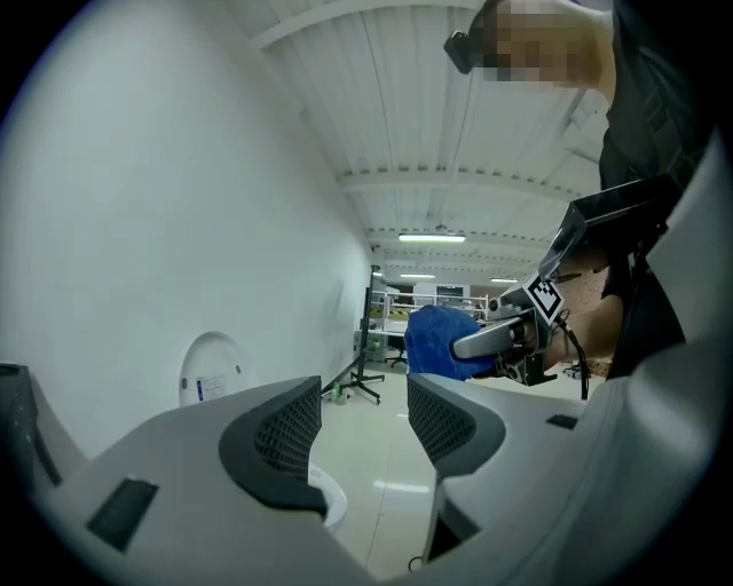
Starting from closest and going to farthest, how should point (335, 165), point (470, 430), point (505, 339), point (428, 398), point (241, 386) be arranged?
point (470, 430), point (428, 398), point (505, 339), point (241, 386), point (335, 165)

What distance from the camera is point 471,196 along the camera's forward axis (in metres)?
2.451

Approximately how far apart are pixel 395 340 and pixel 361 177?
3.241 m

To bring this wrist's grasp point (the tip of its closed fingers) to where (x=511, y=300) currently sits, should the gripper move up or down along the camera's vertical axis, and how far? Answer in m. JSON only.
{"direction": "up", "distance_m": 0.040}

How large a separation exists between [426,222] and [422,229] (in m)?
0.334

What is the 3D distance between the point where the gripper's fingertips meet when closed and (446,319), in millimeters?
125

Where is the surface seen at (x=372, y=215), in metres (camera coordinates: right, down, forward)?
(0.120, -1.610, 3.487)

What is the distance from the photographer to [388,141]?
1.674m

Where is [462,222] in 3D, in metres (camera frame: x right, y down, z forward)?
(2.067, -1.504, 3.346)

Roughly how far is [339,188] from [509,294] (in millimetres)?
2733

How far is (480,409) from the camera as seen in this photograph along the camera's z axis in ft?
0.198

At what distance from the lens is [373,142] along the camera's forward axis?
1709 millimetres

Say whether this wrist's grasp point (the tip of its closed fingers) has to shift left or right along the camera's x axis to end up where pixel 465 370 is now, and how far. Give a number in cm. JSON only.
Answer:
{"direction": "right", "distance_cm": 10.6}

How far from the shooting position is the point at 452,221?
132.65 inches

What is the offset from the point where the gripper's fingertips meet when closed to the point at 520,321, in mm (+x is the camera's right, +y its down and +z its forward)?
(186, -16, 65)

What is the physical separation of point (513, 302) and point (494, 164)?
270.1 cm

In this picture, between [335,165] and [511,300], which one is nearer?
[511,300]

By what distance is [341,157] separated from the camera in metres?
1.974

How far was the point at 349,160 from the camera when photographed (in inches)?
80.18

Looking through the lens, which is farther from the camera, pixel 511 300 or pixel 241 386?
pixel 241 386

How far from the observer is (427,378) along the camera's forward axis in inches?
3.92

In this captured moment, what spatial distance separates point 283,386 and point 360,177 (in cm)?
280.3

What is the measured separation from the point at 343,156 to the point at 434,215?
2.154 meters

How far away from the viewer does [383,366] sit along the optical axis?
3733 mm

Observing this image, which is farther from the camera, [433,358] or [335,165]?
[335,165]

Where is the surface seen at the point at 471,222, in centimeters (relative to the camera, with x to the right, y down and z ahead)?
(225.6, -149.6, 327.4)

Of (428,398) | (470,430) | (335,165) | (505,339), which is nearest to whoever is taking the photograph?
(470,430)
